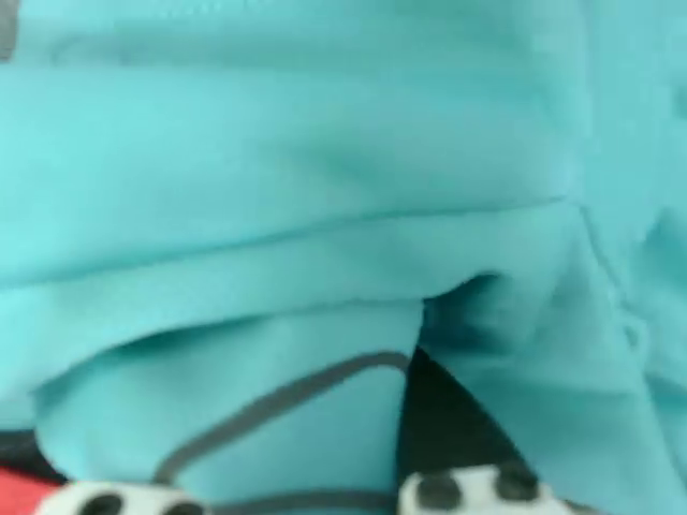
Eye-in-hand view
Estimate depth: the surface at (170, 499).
Measured from the camera, the surface at (170, 499) is 7.3 cm away.

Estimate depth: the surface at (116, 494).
Measured from the camera, the surface at (116, 494) is 7.3 cm away.

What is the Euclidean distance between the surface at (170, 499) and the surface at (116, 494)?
The surface at (170, 499) and the surface at (116, 494) are 0.8 cm apart.

